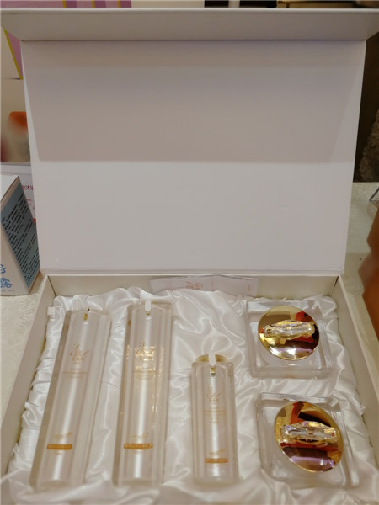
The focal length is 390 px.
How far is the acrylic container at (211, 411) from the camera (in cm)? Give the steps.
Endpoints: (211, 355), (216, 484)
Real size ≈ 11.7 cm
Size in the image = √((216 − 211)² + (484 − 355)²) = 129 px
Distance from the camera = focal length × real size ÷ size in the image = 390 × 11.7 ÷ 129 = 35.4 cm
